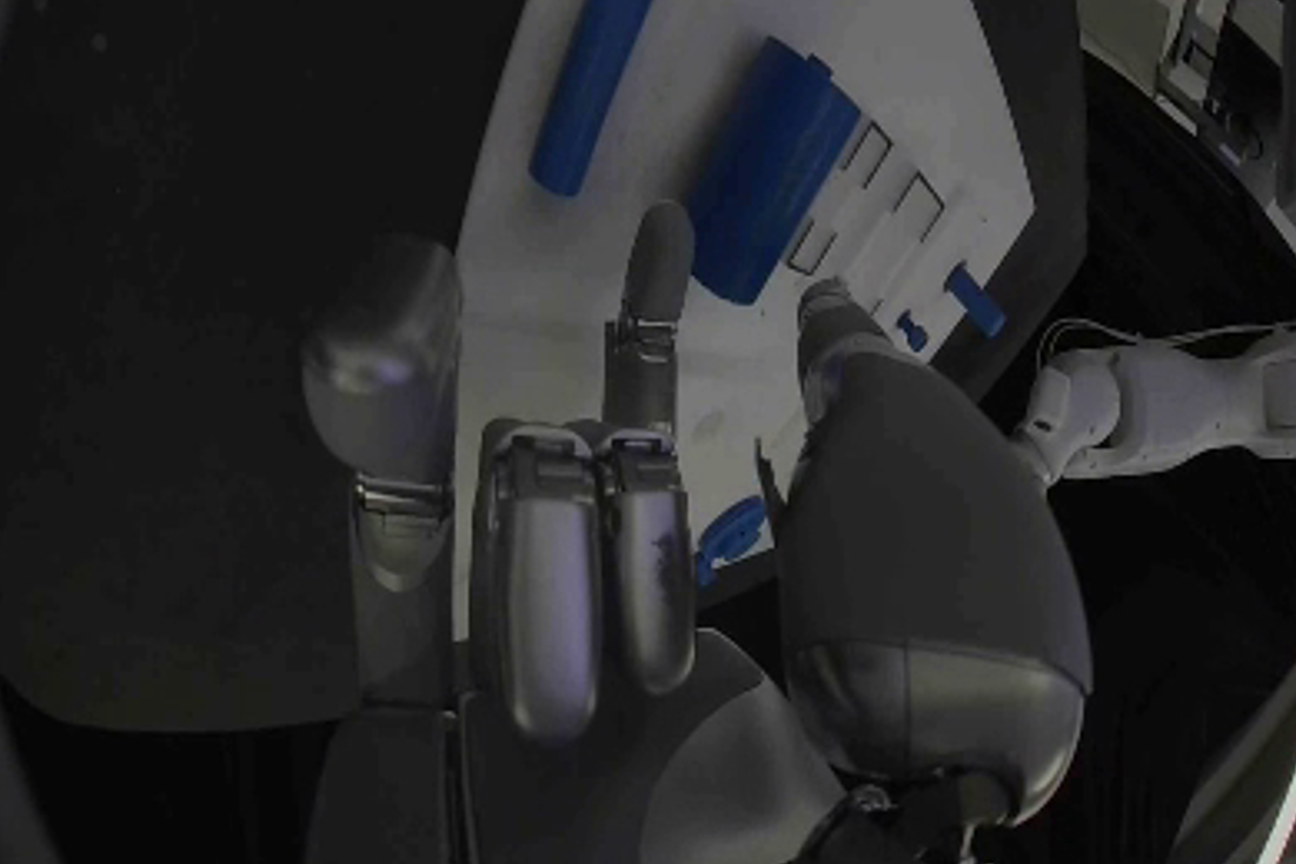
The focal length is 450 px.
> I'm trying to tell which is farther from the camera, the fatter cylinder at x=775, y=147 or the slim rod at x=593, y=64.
the fatter cylinder
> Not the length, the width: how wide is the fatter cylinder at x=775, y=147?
roughly 3.1 cm
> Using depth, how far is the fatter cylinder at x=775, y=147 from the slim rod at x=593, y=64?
roughly 5.1 cm
